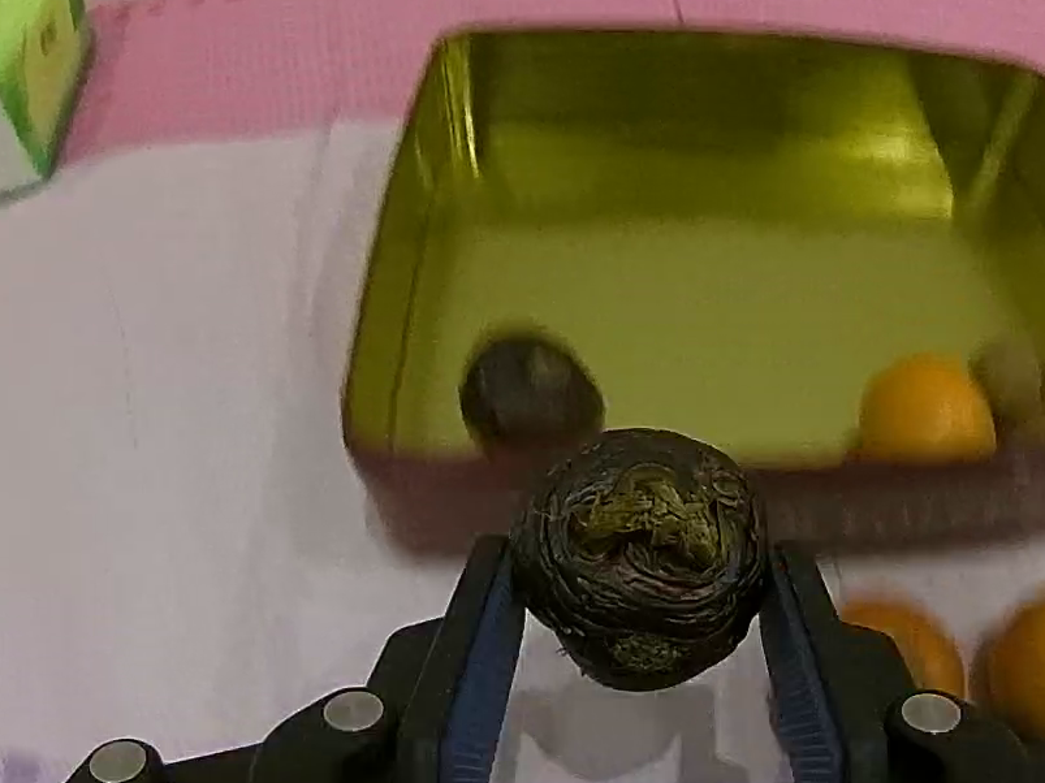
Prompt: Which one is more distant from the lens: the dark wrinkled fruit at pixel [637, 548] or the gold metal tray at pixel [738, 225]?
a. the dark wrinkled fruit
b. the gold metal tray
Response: b

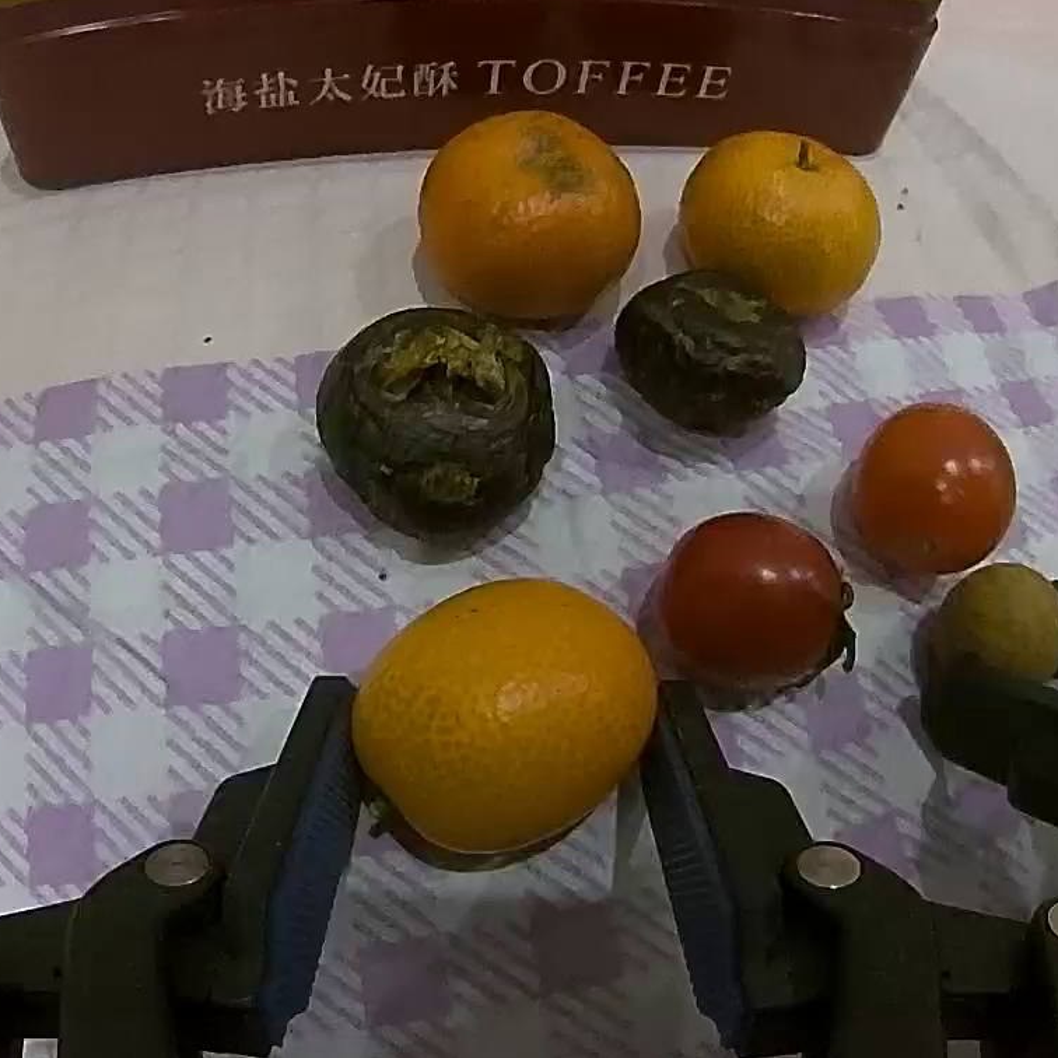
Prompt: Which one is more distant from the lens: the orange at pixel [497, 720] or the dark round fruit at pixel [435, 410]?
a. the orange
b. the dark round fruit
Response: b

